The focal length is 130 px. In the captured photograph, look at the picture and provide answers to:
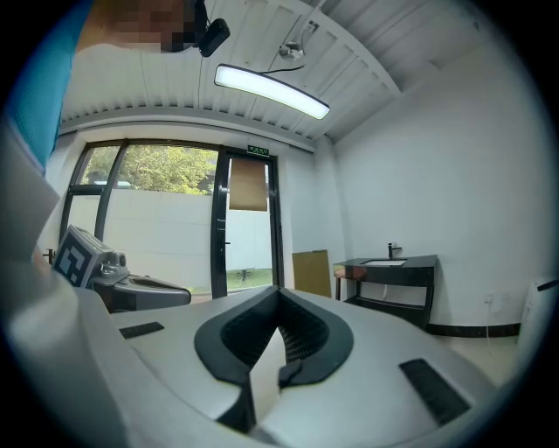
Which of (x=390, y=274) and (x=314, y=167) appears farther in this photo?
(x=314, y=167)

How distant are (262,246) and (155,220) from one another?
155.9cm

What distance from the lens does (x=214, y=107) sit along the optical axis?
4.726ft

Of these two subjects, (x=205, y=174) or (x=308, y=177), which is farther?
(x=308, y=177)

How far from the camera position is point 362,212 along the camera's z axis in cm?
166.0

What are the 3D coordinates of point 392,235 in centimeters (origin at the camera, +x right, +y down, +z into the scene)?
(138.2, 18.7, 127.2)

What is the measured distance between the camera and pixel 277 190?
7.243ft

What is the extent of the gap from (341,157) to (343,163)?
0.14 metres

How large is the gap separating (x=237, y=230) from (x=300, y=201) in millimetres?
1021

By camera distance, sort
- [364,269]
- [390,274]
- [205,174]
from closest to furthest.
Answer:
[390,274], [364,269], [205,174]

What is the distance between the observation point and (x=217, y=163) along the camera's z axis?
1.87m

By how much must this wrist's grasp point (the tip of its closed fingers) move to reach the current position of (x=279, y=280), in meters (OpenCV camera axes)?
(0.041, 0.865, 1.797)

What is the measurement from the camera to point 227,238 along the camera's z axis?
1755mm

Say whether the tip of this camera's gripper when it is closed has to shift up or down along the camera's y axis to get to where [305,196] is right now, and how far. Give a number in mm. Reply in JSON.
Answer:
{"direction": "up", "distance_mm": 426}

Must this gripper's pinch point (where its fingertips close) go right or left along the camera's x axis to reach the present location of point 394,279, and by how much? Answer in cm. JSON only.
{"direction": "right", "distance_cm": 99.1}

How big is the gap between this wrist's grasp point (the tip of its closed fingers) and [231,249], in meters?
1.79

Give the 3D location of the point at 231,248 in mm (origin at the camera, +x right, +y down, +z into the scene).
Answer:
(-634, 386, 1749)

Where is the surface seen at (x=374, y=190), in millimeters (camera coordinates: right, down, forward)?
(1295, -396, 1498)

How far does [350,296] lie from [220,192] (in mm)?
2391

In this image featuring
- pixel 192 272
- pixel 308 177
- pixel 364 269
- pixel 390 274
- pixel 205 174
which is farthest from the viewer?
pixel 308 177

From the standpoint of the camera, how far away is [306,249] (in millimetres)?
1832

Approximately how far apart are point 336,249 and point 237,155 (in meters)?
2.19

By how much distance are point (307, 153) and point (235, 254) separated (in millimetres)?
2161

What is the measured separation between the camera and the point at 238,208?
1.90m

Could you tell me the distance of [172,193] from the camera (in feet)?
5.09

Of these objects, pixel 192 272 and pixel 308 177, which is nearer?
pixel 192 272

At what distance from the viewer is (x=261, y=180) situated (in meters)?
2.16
